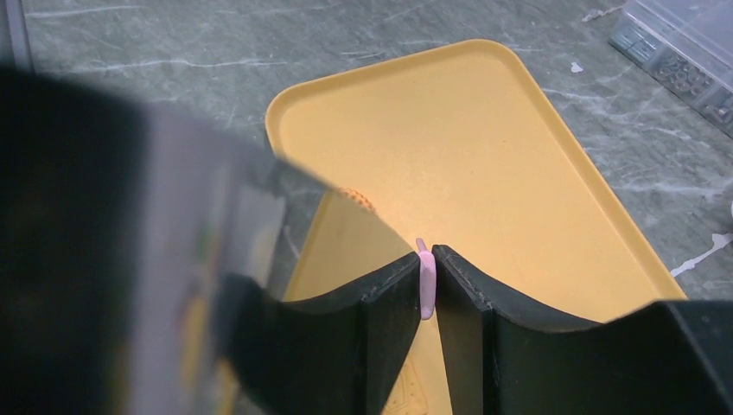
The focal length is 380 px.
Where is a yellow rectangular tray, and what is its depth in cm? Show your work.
Location: (431, 130)
Opposite edges: (348, 72), (683, 295)
Apparent size = √((683 − 348)² + (295 − 72)²) = 402 px
Physical size ≈ 29.1 cm
Distance from the camera = focal length × physical size / apparent size = 380 × 29.1 / 402 = 27.5 cm
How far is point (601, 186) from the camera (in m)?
0.274
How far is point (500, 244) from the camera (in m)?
0.261
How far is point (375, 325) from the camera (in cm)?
8.0
